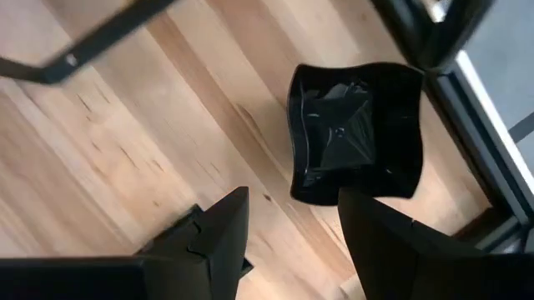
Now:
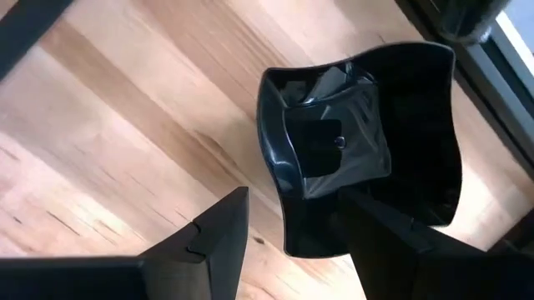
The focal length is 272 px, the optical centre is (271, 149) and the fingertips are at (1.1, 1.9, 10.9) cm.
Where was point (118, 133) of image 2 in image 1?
[181, 94]
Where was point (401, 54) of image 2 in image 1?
[389, 72]
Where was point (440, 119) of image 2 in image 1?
[412, 125]
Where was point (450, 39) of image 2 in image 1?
[425, 68]
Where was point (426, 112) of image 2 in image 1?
[402, 119]
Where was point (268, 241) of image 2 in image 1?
[274, 199]
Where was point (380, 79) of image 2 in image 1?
[374, 89]
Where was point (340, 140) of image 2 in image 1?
[341, 131]
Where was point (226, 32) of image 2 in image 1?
[270, 36]
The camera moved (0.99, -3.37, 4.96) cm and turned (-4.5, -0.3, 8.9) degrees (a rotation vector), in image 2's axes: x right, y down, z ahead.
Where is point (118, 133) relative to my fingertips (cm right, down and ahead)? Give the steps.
Same point in image 1: (181, 94)
Lens distortion: small
Corrected for the turn = (181, 94) rotated by (4.5, 0.3, -8.9) degrees = (172, 86)
Shift in x = 172 - 118 = 54 px
Pixels from centre = 172 - 271 = -99 px
Depth = (focal length * move right - pixels from centre * move ahead) / shift = (272 * 0.99 - (-99) * 4.96) / 54 = (269.28 - (-491.04)) / 54 = 760.32 / 54 = 14.1 cm
Right of the camera = (x - centre x) * depth / focal length = (118 - 271) * 14.1 / 272 = -7.9 cm
Down from the camera = (y - centre y) * depth / focal length = (133 - 149) * 14.1 / 272 = -0.8 cm
Offset = (right, down, depth) - fingertips = (-7.9, -0.8, 14.1) - (1.1, 1.9, 10.9) = (-9.0, -2.7, 3.2) cm
If I closed now, would that point be between the fingertips? no
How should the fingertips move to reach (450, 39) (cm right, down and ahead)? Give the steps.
Same point in image 1: (425, 68)
Lens distortion: small
Corrected for the turn = (425, 68) rotated by (4.5, 0.3, -8.9) degrees = (415, 20)
Shift in x = 415 - 450 = -35 px
Pixels from centre = 415 - 271 = 144 px
Depth = (focal length * move right - pixels from centre * move ahead) / shift = (272 * 0.99 - 144 * 4.96) / (-35) = (269.28 - 714.24) / (-35) = -444.96 / (-35) = 12.7 cm
Right of the camera ~ 8.5 cm
Down from the camera ~ -5.2 cm
Offset = (right, down, depth) - fingertips = (8.5, -5.2, 12.7) - (1.1, 1.9, 10.9) = (7.4, -7.1, 1.8) cm
If I closed now, would that point be between the fingertips? no
